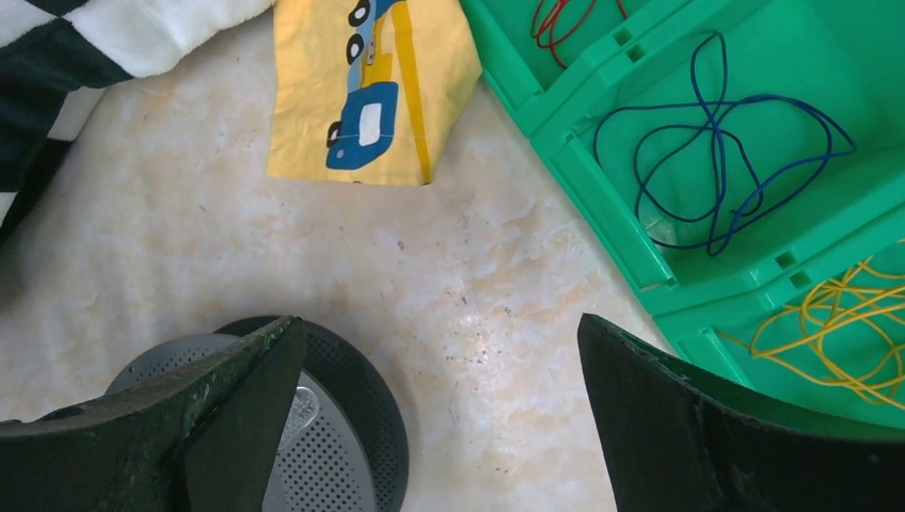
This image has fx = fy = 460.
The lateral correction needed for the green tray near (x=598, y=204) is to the right.
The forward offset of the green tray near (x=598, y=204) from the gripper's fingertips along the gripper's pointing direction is 103 mm.
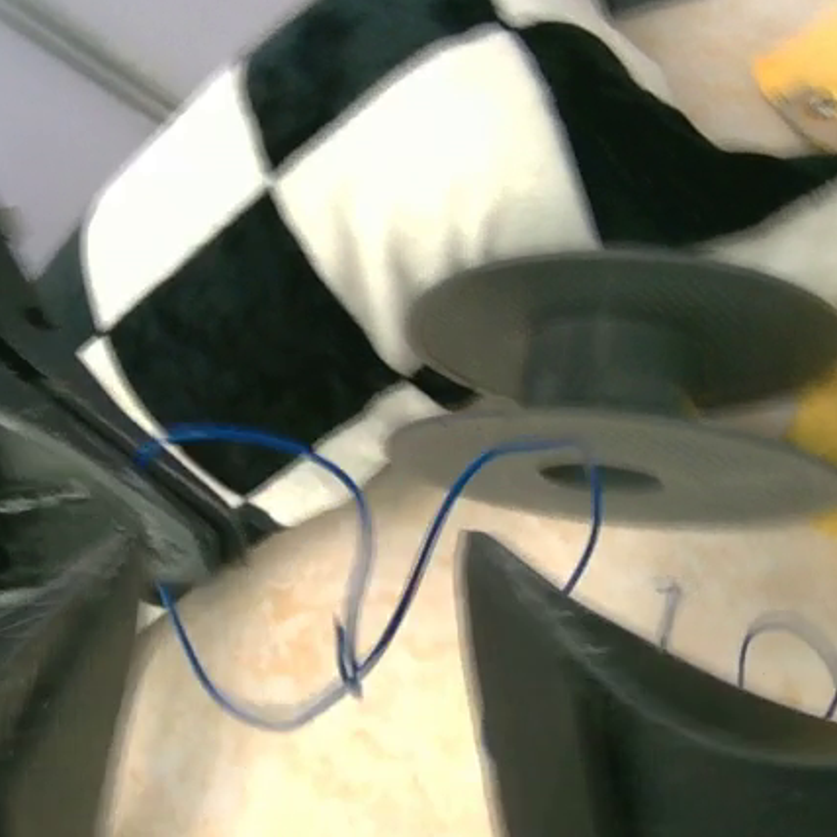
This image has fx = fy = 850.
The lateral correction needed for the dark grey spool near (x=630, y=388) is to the right.
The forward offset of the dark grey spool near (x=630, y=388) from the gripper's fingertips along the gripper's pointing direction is 169 mm.
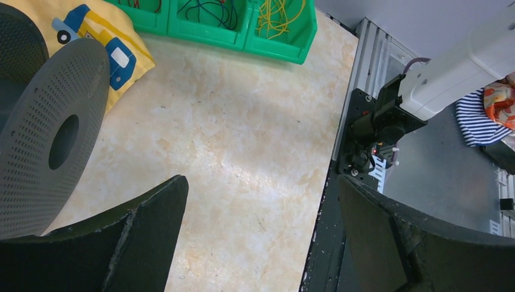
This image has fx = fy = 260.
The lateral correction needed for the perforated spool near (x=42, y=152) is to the left.
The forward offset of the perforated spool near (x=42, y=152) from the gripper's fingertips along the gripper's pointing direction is 47 mm.
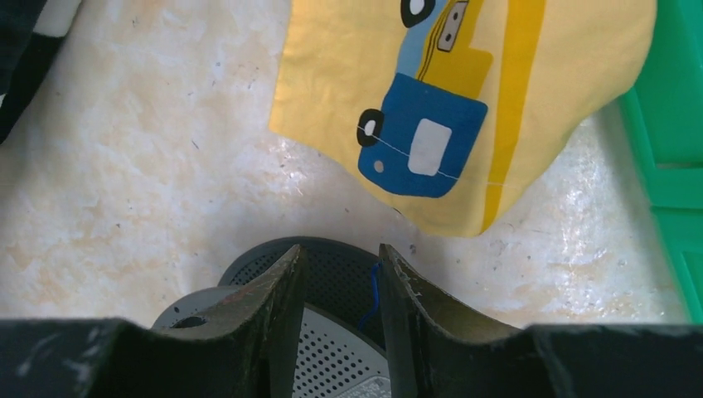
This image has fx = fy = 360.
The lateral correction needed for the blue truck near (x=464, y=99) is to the right.
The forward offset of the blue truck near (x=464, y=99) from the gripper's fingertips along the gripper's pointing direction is 24 mm.
